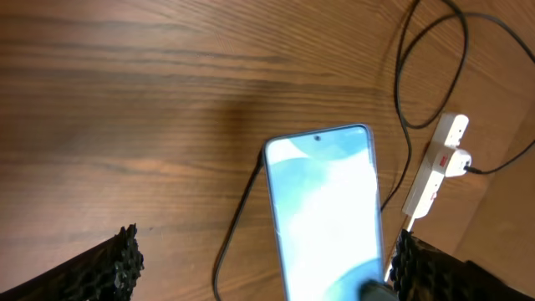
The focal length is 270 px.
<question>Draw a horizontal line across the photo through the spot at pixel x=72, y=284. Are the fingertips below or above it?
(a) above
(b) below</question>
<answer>a</answer>
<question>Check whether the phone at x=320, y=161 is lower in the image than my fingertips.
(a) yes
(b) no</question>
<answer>b</answer>
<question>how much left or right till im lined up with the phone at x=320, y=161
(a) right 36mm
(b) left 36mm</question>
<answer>a</answer>
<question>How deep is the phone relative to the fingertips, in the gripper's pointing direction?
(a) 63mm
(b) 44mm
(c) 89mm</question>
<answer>c</answer>
